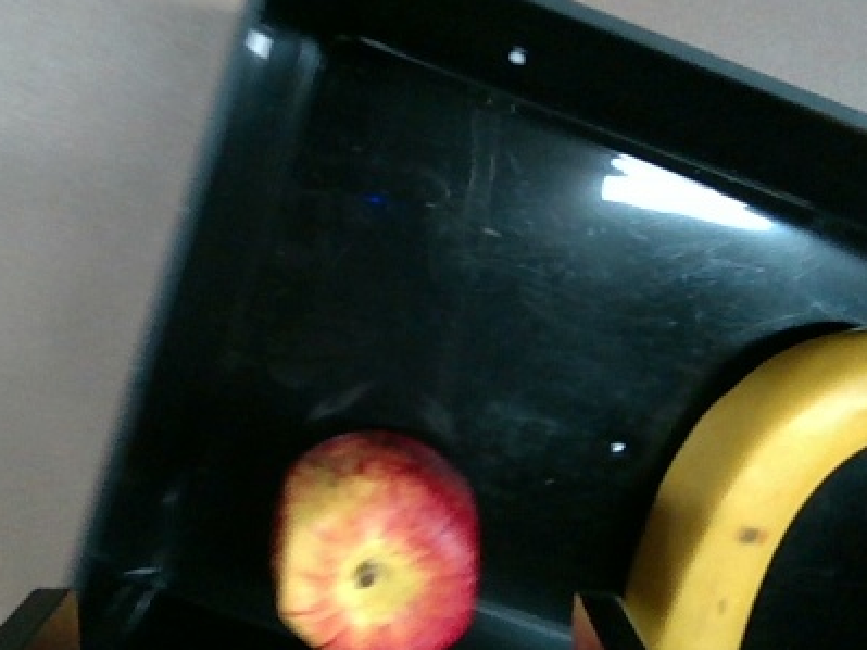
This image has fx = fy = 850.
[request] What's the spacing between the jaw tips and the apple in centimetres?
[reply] around 9.1 centimetres
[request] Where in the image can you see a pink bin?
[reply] I don't see the pink bin anywhere in the frame.
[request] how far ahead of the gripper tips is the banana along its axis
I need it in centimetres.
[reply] around 11.2 centimetres
